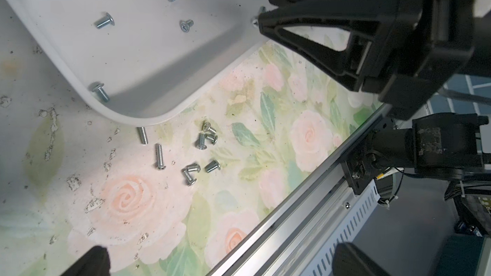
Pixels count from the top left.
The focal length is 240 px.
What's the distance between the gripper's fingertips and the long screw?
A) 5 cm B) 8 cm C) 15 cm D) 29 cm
C

